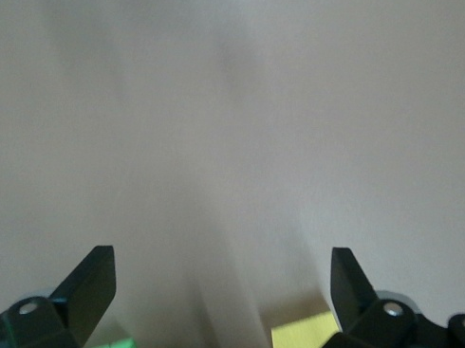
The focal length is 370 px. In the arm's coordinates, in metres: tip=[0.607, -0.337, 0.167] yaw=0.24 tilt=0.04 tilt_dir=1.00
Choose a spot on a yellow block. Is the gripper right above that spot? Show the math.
Yellow block: at (305, 336)
Where the gripper would land: (229, 185)
Error right in the picture ≈ 0.063 m
Error up in the picture ≈ -0.133 m
Picture right, in the arm's axes = (cos(yaw), sin(yaw)) = (cos(0.24), sin(0.24)) = (0.971, 0.238)
Picture up, in the arm's axes = (-sin(yaw), cos(yaw)) = (-0.238, 0.971)
Move = error right · picture right + error up · picture up = 0.063 · (0.971, 0.238) + (-0.133) · (-0.238, 0.971) = (0.093, -0.114) m
New position = tip + move = (0.607, -0.337) + (0.093, -0.114) = (0.700, -0.451) m
Distance to move = √(0.093² + (-0.114)²) = 0.147 m
Lined up (within 0.02 m)? 0.147 ≥ 0.02, so no
